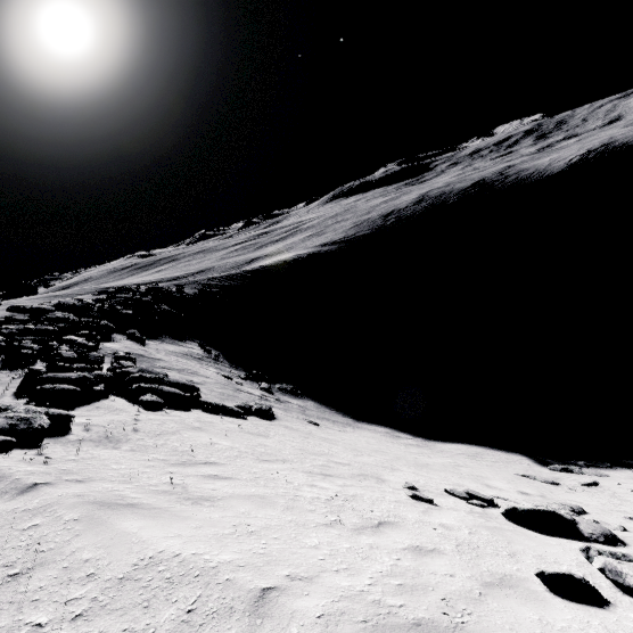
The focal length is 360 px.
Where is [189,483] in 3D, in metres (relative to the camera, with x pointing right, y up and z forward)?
(-2.34, -3.12, 6.87)

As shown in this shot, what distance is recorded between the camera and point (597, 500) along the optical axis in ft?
45.4

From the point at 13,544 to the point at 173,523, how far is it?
171 cm

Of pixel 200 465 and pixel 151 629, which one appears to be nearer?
pixel 151 629

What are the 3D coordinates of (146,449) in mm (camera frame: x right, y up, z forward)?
(-3968, -3129, 8733)

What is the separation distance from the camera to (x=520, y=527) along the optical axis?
320 inches

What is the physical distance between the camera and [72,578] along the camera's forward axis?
3860mm

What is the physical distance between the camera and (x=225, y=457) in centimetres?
929

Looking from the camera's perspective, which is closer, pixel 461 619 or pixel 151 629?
pixel 151 629

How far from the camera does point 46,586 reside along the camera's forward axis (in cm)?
377

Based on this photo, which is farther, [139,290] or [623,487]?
[139,290]

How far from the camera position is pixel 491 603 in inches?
162

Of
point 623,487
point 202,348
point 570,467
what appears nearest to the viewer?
point 623,487

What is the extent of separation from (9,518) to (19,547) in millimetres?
741

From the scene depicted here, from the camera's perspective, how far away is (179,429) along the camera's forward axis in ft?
34.7

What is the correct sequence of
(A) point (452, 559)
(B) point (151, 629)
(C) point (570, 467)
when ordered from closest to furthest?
(B) point (151, 629) < (A) point (452, 559) < (C) point (570, 467)

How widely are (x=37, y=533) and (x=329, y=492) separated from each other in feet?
16.8

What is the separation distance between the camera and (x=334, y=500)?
24.2 feet

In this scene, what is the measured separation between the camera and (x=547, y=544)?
708cm

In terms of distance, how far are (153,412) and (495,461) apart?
1667cm

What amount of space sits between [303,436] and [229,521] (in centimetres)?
951

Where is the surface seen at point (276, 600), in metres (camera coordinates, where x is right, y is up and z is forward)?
(-0.38, -2.77, 3.53)

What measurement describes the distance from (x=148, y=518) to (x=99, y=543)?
71 centimetres
